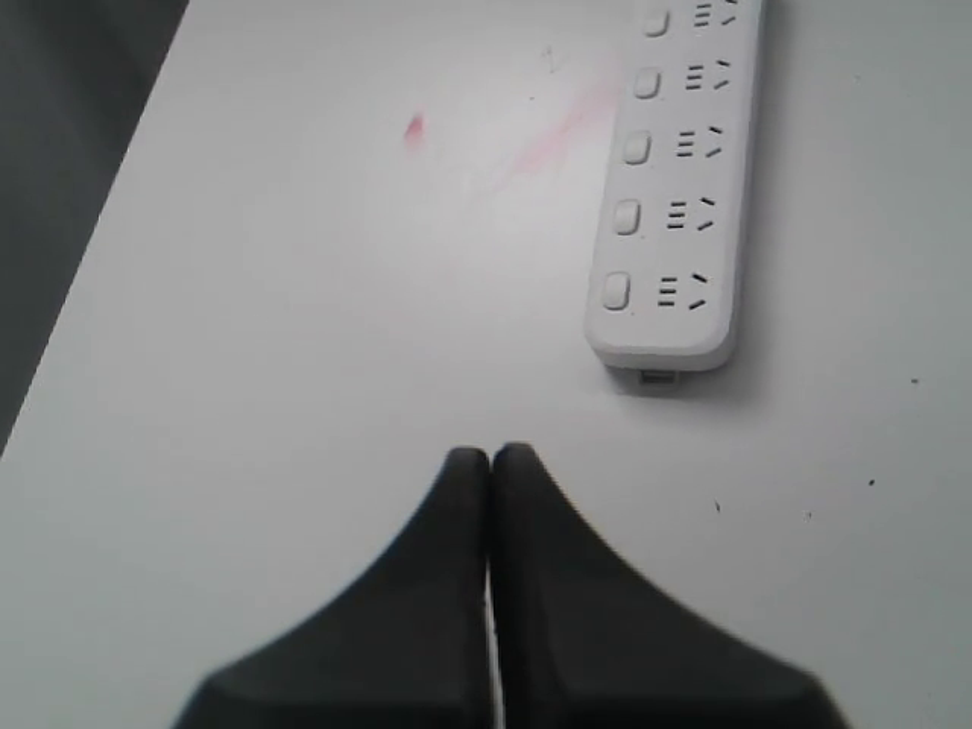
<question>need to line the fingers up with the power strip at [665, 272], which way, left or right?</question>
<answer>Compared with the jaws, the power strip at [665, 272] is off to the right.</answer>
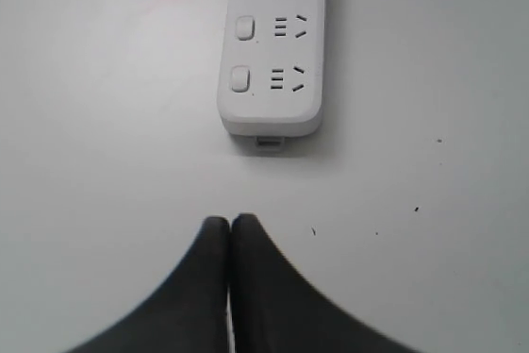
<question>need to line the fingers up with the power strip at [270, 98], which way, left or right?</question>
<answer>Compared with the jaws, the power strip at [270, 98] is off to the right.</answer>
